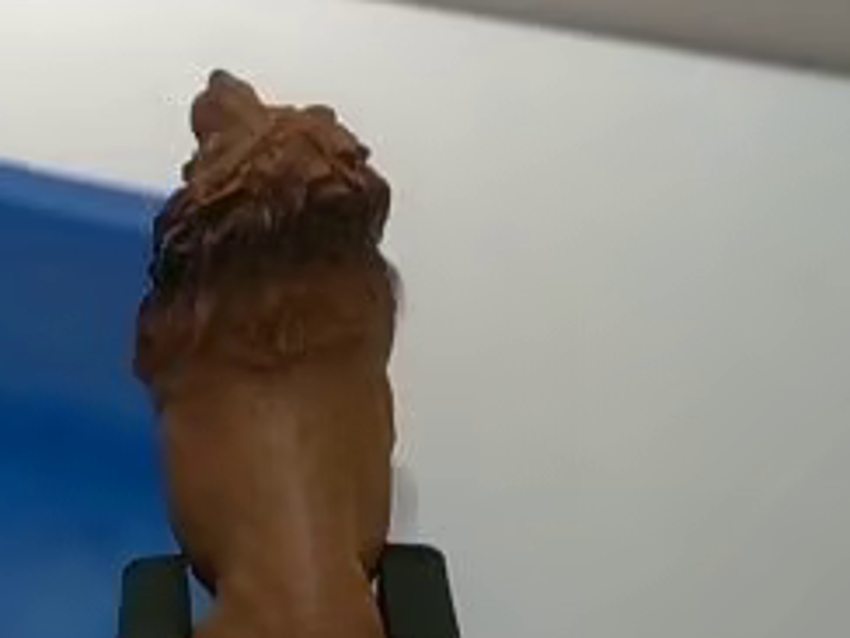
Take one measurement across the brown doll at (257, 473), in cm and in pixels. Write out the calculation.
Actual size ≈ 2.7 cm
Edges: (166, 472), (392, 476)
Apparent size = √((392 − 166)² + (476 − 472)²) = 226 px
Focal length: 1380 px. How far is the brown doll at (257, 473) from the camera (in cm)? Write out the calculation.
Depth = focal length × actual size ÷ apparent size = 1380 × 2.7 ÷ 226 = 16.5 cm
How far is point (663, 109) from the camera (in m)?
0.494
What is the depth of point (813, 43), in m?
0.516
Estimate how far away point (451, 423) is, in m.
0.373
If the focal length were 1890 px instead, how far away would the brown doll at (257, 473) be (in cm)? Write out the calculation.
Depth = focal length × actual size ÷ apparent size = 1890 × 2.7 ÷ 226 = 22.6 cm
